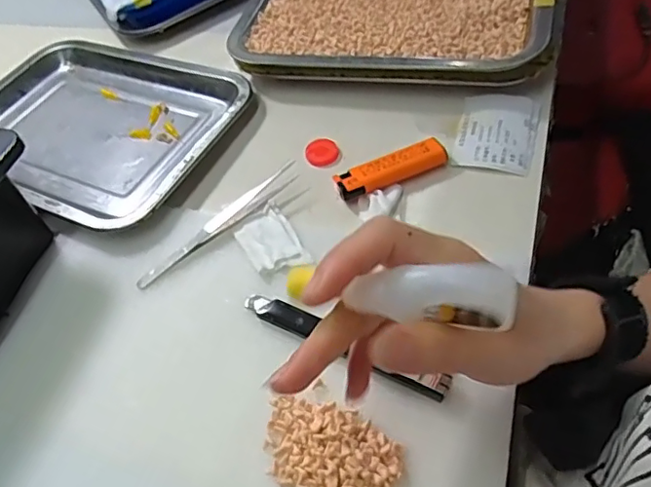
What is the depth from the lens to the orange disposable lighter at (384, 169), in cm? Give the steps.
Edge pixels: (338, 190), (445, 149)
Physical size parallel to the image plane ~ 8.2 cm
Size in the image = sqrt((445 - 338)**2 + (190 - 149)**2) = 115 px
Focal length ~ 570 px
Distance from the camera = focal length * physical size / size in the image = 570 * 8.2 / 115 = 40.6 cm
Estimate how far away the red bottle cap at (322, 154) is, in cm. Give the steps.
Edge pixels: (304, 152), (340, 152)
Physical size parallel to the image plane ~ 2.8 cm
Size in the image = 340 - 304 = 36 px
Distance from the camera = focal length * physical size / size in the image = 570 * 2.8 / 36 = 44.3 cm
